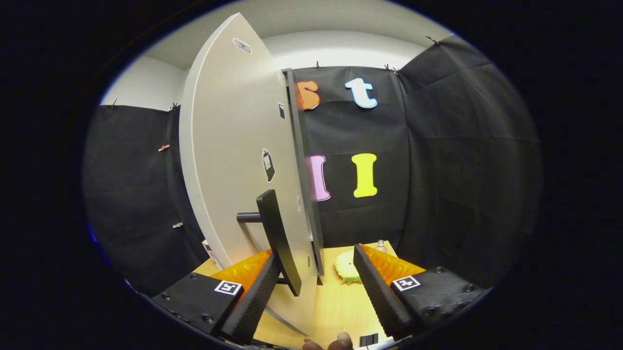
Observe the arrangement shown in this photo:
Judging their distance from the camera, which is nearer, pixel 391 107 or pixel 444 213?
pixel 444 213

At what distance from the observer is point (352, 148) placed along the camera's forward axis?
880 millimetres

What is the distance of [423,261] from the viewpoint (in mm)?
751

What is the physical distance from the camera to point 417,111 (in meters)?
0.71

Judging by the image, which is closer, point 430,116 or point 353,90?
point 430,116

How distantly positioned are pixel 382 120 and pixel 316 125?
399 mm

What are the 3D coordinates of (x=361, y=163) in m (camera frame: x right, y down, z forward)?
(0.264, -0.122, 0.896)

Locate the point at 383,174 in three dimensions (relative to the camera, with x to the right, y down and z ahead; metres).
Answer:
(0.411, -0.050, 0.906)

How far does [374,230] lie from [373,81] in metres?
1.13

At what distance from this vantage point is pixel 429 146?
0.71 metres

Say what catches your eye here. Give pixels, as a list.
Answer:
- cabinet door (233, 146)

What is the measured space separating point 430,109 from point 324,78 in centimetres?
66.1

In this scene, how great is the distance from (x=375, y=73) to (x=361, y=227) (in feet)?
3.90

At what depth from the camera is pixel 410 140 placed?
33.29 inches

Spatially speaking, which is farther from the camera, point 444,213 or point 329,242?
point 329,242

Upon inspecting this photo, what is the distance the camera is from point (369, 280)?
0.09 m

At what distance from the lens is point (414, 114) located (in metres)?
0.75

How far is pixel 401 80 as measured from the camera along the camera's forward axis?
73.1 centimetres
